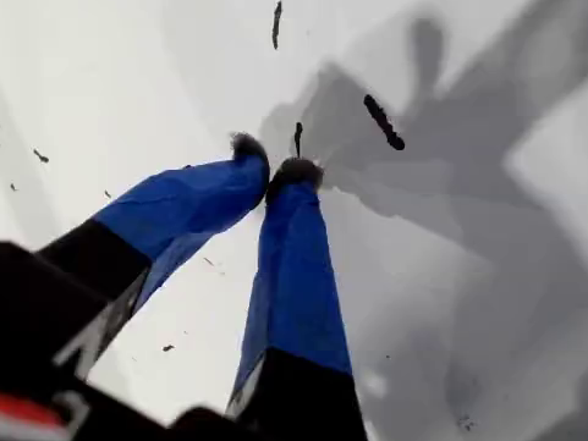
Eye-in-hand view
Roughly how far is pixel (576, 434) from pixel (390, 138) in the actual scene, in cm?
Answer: 8.5 cm
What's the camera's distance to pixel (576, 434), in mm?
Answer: 149 mm
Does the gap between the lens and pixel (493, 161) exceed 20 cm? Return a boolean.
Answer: false
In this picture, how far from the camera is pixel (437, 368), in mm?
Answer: 168 mm
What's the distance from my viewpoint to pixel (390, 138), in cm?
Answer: 15.4 cm
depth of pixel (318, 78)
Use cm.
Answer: 16.0 cm
